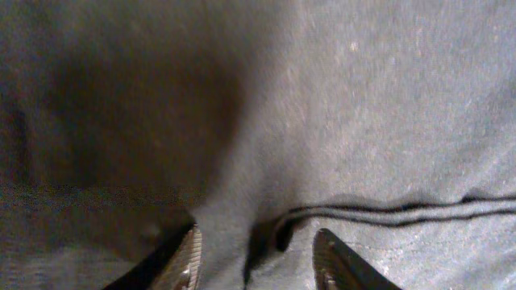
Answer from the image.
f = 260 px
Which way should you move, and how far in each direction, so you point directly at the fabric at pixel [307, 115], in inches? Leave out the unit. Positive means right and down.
+0.7, -1.6
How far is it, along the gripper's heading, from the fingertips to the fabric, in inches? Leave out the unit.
0.7
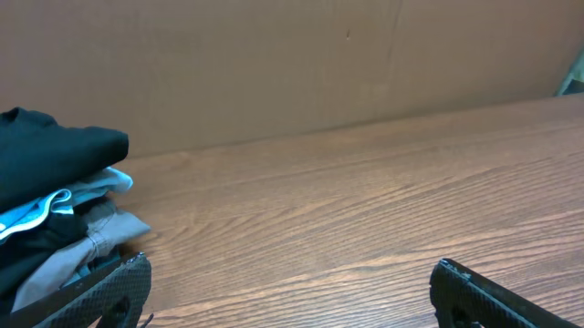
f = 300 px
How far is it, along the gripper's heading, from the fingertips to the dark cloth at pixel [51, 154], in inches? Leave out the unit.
6.6
